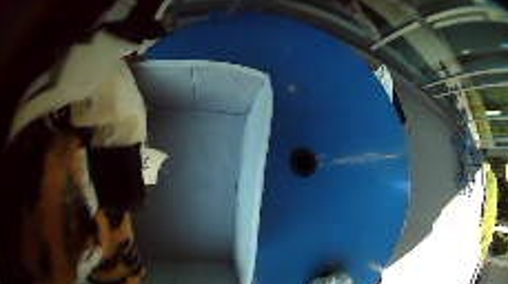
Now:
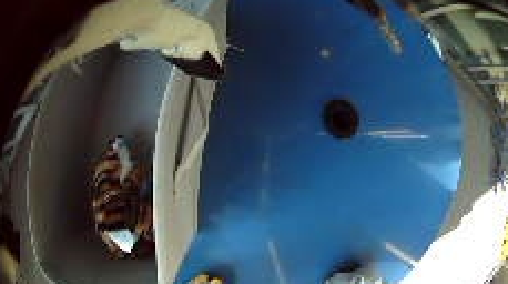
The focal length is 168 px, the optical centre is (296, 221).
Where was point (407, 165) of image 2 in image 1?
[359, 188]
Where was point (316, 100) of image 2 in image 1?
[285, 151]
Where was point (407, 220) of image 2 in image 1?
[367, 232]
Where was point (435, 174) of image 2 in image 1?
[387, 191]
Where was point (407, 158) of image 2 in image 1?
[359, 183]
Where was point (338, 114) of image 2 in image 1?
[301, 158]
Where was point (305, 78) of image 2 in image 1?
[277, 135]
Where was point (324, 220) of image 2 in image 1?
[299, 238]
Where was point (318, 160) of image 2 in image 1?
[290, 194]
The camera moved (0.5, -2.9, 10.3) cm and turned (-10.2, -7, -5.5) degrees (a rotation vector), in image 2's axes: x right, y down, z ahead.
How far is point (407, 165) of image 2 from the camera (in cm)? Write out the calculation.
In image 1: (359, 188)
Lens distortion: too large to triangulate
Estimated depth ≈ 34.1 cm
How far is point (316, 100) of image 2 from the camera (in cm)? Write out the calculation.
In image 1: (285, 151)
Lens distortion: too large to triangulate
Estimated depth ≈ 24.1 cm
